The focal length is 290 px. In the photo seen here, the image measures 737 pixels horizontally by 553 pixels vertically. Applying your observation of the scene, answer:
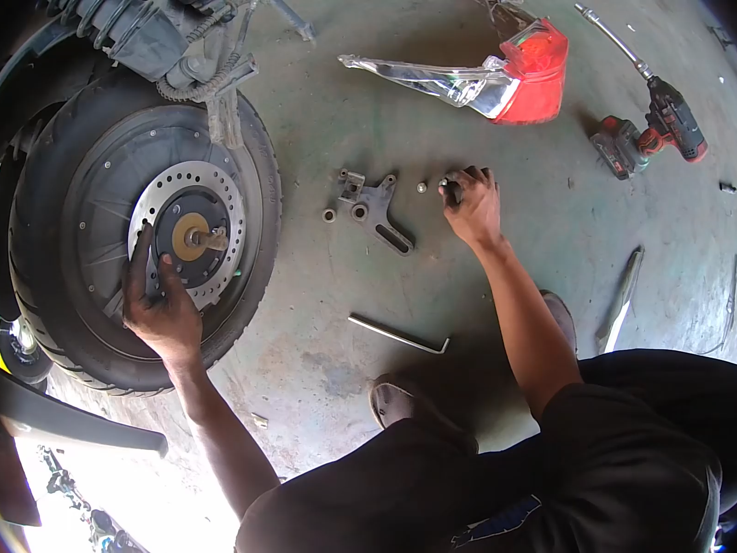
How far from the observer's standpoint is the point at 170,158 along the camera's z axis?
254 millimetres

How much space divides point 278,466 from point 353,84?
862 millimetres

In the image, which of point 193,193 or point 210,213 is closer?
point 193,193

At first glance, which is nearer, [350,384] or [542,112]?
[542,112]

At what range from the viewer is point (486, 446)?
47.7 centimetres

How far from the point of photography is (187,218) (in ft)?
0.885

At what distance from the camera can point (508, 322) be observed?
1.097 feet

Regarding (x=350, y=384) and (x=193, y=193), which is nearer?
(x=193, y=193)

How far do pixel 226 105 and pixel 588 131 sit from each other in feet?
1.832

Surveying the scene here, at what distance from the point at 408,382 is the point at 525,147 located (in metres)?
0.464

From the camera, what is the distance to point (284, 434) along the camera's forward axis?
55.8 cm

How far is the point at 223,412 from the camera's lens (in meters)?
0.266

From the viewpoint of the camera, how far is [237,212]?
0.338m

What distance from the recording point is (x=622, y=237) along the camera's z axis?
0.366 meters

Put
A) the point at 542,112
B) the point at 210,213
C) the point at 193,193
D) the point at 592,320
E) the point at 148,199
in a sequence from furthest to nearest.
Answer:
1. the point at 592,320
2. the point at 542,112
3. the point at 210,213
4. the point at 193,193
5. the point at 148,199

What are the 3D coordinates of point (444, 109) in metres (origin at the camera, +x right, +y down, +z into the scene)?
(0.129, -0.285, 0.415)

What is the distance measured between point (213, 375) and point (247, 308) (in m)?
0.284

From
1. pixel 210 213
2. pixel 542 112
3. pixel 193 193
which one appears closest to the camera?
pixel 193 193

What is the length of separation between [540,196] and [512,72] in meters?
0.213

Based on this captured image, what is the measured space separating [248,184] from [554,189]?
19.68 inches

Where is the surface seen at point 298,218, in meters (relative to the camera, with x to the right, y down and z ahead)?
(-0.125, -0.104, 0.494)

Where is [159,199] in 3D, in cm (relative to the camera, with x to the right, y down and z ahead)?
(-21.1, -7.9, 22.3)

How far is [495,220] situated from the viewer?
37.1cm
